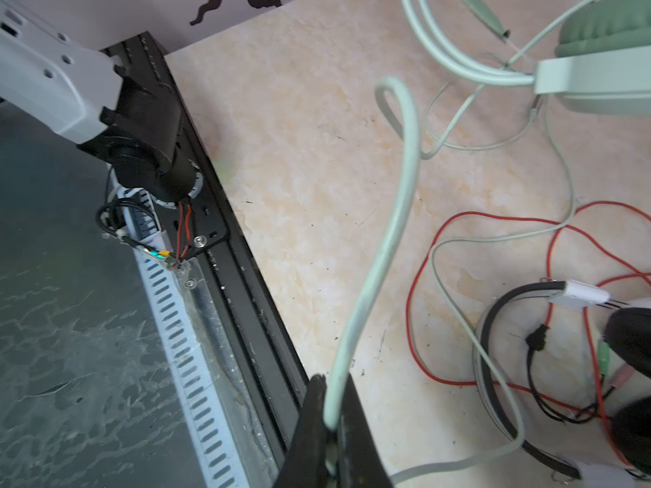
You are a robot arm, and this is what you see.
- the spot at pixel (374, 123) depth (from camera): 16.1 inches
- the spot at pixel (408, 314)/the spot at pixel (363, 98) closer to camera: the spot at pixel (408, 314)
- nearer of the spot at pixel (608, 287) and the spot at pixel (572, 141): the spot at pixel (608, 287)
